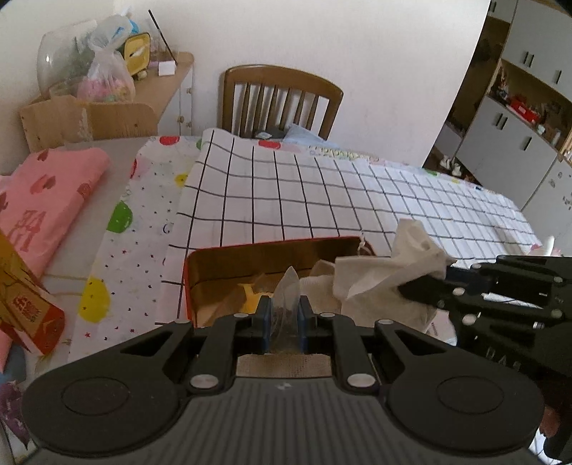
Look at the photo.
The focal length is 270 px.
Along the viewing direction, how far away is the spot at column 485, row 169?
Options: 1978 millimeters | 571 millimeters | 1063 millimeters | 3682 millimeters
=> 1978 millimeters
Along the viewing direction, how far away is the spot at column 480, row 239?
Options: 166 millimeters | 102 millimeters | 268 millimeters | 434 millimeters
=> 434 millimeters
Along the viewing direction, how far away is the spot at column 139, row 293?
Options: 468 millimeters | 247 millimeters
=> 247 millimeters
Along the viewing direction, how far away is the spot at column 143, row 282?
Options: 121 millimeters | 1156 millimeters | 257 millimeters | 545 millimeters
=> 257 millimeters
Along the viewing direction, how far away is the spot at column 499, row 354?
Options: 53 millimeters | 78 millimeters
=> 78 millimeters
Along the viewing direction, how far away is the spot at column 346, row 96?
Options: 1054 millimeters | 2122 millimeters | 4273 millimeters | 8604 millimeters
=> 1054 millimeters
